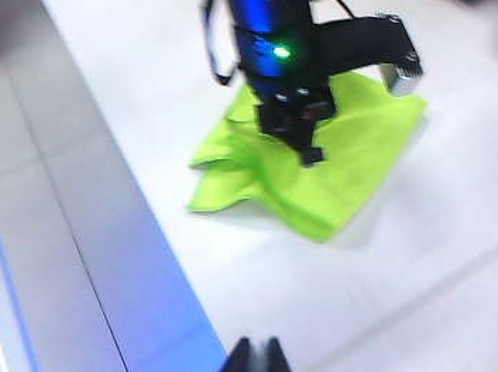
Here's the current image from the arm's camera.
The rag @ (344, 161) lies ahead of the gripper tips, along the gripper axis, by 14.2 in.
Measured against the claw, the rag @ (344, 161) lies right.
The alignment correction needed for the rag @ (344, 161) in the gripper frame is 1.0 in to the right and 9.4 in down.
